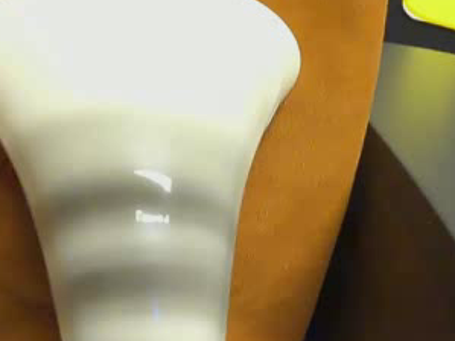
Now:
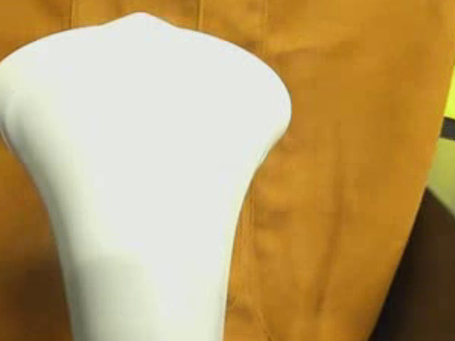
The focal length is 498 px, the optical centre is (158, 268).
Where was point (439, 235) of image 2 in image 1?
[390, 214]
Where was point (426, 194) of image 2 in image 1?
[369, 133]
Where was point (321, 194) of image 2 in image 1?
hidden
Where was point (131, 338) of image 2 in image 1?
moved
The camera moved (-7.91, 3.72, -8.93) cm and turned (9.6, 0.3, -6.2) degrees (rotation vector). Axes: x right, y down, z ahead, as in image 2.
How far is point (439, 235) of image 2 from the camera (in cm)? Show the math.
In image 1: (390, 214)
Lens distortion: too large to triangulate
Depth ≈ 25.7 cm
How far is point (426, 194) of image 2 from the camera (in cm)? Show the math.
In image 1: (369, 133)
Lens distortion: too large to triangulate
Depth ≈ 27.3 cm
